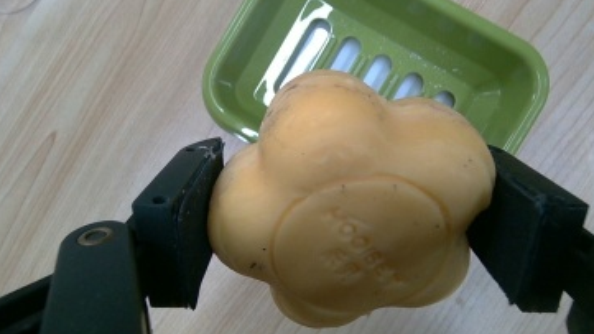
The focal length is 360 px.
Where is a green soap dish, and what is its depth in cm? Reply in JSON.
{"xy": [343, 15], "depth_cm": 16.7}
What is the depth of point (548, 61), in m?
0.175
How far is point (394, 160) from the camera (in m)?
0.061
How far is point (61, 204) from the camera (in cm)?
18.7
